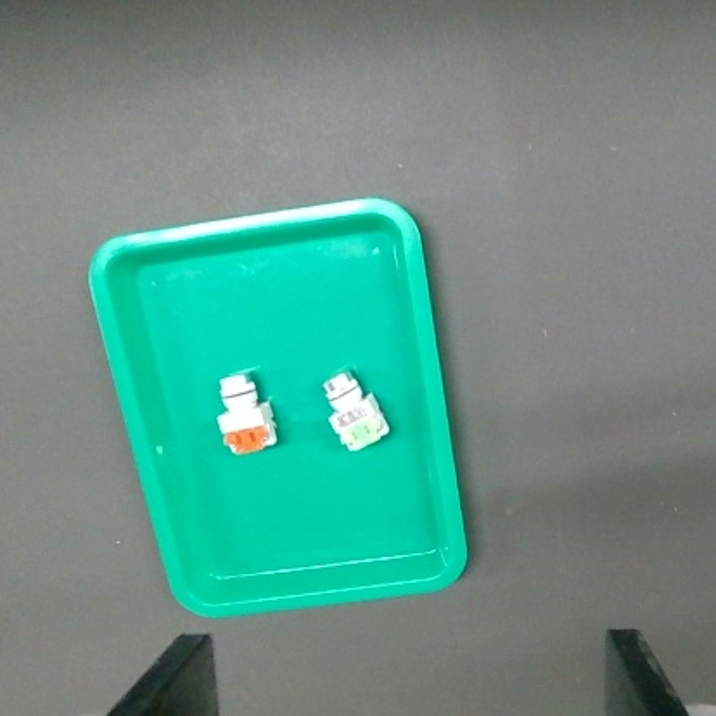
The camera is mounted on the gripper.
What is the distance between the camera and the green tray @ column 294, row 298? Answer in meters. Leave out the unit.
0.553
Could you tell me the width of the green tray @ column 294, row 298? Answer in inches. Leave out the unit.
10.4
